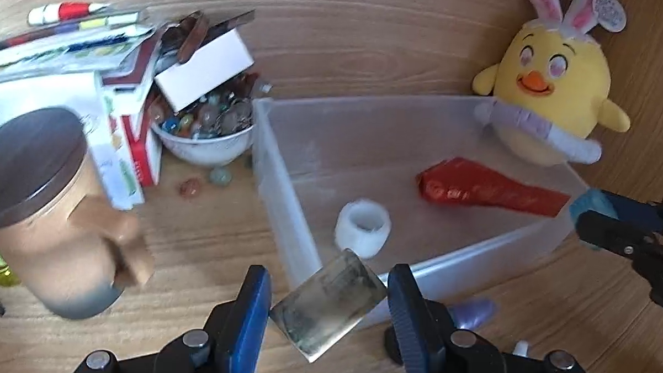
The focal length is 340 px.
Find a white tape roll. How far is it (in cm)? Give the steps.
Position in the image: (362, 227)
Edges: (338, 218), (387, 238)
Size in the image = sqrt((387 - 338)^2 + (238 - 218)^2) = 53 px
True size ≈ 3.7 cm
Distance from the camera = focal length * true size / size in the image = 340 * 3.7 / 53 = 23.7 cm
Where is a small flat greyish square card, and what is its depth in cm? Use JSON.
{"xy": [328, 310], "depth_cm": 11.2}
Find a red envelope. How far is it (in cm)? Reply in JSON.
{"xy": [486, 189], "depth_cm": 25.7}
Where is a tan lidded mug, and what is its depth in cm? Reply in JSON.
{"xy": [49, 213], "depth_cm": 11.7}
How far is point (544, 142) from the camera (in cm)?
29.8
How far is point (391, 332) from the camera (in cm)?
20.4
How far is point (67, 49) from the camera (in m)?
0.155
